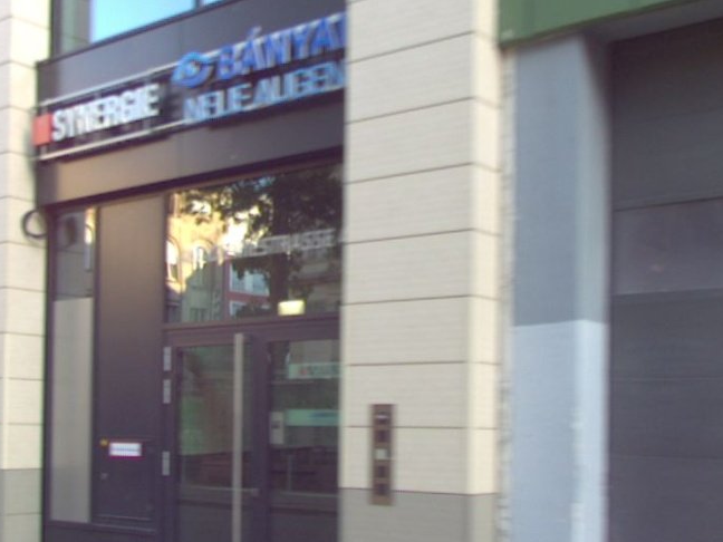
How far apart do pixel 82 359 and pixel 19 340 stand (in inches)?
24.9

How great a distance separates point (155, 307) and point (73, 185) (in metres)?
1.47

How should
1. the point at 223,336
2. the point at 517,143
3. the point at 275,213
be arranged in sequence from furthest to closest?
the point at 275,213 → the point at 223,336 → the point at 517,143

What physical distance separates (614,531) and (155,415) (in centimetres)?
421

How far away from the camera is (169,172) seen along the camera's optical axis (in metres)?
9.61

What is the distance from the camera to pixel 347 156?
8.02 metres

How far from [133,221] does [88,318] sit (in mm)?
1044

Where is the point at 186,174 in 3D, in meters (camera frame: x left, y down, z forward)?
(1.50, -0.79, 9.55)

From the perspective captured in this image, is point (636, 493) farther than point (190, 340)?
No

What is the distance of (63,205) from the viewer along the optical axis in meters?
10.7

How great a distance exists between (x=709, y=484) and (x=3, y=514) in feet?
20.9

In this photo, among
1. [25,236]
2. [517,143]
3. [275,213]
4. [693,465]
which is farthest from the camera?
[275,213]

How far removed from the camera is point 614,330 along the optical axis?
24.8 ft

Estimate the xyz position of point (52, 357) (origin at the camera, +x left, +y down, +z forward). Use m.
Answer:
(3.00, 0.80, 10.56)

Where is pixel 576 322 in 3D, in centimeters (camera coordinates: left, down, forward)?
(-136, 34, 727)

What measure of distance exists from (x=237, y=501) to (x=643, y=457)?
3217 mm

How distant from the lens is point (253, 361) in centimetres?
914

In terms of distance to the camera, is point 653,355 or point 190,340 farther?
point 190,340

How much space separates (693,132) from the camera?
741cm

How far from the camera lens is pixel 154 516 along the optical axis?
373 inches

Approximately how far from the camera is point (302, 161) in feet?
29.4

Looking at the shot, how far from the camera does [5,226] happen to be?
10.5 metres

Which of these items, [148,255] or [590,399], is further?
[148,255]
